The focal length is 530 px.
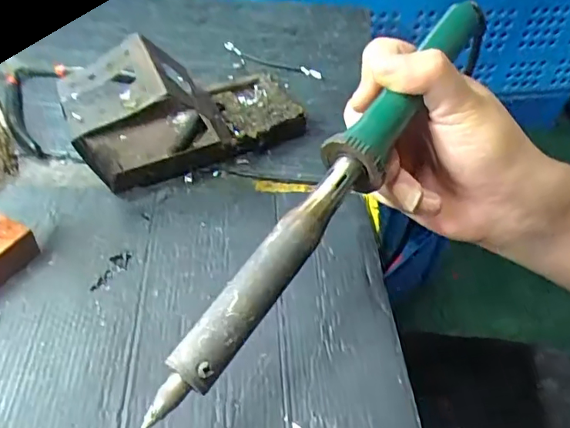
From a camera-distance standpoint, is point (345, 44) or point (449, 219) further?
point (345, 44)

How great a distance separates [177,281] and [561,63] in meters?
0.607

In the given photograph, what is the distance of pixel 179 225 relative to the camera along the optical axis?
1.160 feet

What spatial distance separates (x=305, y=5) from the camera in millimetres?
594

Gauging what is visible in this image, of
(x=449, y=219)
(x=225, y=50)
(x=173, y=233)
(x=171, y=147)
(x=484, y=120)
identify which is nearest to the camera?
(x=484, y=120)

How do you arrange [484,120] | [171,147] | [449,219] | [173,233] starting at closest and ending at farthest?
[484,120], [449,219], [173,233], [171,147]

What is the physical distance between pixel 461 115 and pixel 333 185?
0.245ft

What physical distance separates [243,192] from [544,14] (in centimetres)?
46.7

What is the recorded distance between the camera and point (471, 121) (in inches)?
10.19

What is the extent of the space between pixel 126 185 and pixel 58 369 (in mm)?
139

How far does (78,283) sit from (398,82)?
0.212m

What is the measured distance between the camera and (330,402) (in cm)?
27.0

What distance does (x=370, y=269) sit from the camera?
339 mm

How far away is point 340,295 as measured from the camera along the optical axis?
318mm

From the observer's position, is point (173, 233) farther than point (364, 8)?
No

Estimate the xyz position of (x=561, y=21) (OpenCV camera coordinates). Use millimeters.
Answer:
(330, -229, 636)

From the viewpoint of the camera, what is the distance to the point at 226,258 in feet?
1.104

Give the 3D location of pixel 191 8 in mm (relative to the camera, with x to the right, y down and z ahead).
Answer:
(-97, -213, 555)

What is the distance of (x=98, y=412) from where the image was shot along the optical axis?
0.261 m

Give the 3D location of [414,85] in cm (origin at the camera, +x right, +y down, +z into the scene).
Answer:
(6.1, -6.1, 25.3)

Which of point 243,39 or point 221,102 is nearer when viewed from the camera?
point 221,102

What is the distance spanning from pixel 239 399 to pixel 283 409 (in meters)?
0.022

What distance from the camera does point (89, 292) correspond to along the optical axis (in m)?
0.309
